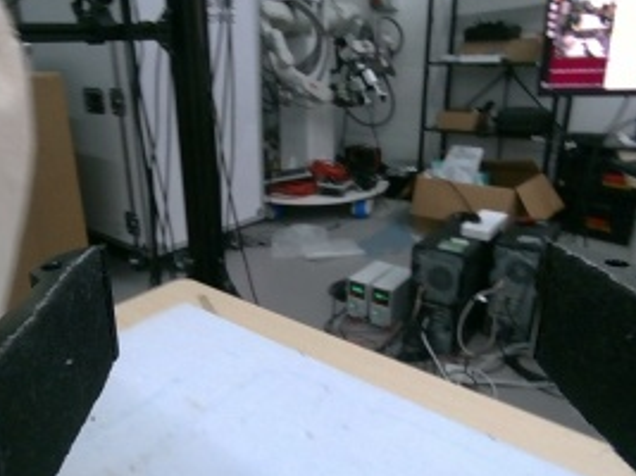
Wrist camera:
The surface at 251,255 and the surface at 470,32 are 1.81 metres apart.
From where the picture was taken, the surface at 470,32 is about 3.06 metres away.
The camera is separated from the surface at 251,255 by 2.52 metres.
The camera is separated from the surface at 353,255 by 2.53 metres.
